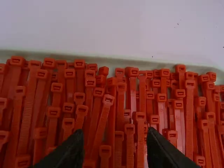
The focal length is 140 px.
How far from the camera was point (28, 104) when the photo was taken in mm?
108

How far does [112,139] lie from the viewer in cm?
11.3

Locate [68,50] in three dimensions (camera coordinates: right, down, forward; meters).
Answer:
(-0.046, -0.035, 0.135)

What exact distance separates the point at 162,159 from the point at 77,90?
83 mm

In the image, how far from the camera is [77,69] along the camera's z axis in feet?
0.408

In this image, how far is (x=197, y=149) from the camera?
0.418 ft

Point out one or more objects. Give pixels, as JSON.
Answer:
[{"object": "red cable ties", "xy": [104, 101]}]

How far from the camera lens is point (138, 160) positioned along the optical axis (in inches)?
4.46

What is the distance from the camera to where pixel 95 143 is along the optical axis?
11.0 centimetres

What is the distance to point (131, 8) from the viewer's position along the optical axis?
16.6 cm

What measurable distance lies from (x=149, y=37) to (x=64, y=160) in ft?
0.491

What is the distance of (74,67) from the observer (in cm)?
12.6

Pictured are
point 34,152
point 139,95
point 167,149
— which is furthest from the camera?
point 139,95

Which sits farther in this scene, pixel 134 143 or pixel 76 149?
pixel 134 143

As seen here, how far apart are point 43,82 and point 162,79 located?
11.1cm

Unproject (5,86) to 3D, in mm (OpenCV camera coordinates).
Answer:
(-89, 1, 110)

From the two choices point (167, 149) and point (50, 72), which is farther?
point (50, 72)

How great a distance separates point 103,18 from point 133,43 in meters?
0.044
